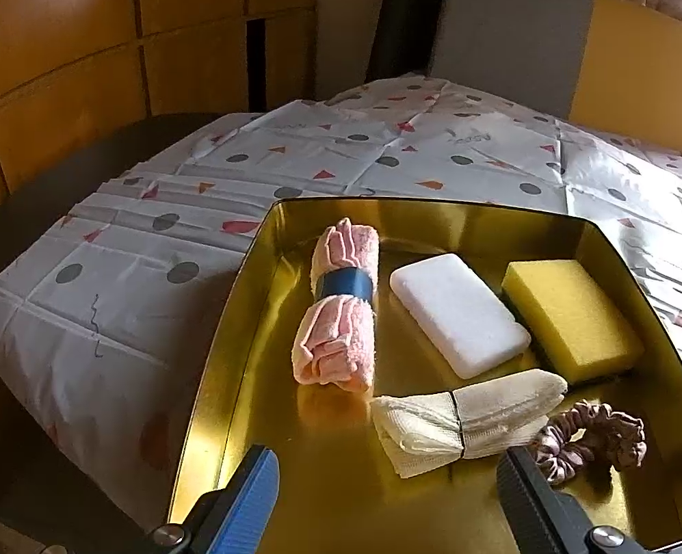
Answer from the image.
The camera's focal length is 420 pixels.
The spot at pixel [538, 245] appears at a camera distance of 34.0 centimetres.
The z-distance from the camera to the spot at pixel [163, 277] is 34.8 centimetres.
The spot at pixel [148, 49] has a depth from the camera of 78.3 centimetres.
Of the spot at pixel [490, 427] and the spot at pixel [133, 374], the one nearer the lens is the spot at pixel [490, 427].
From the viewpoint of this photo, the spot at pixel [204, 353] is 28.0 centimetres away.
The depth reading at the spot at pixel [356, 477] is 20.7 centimetres.
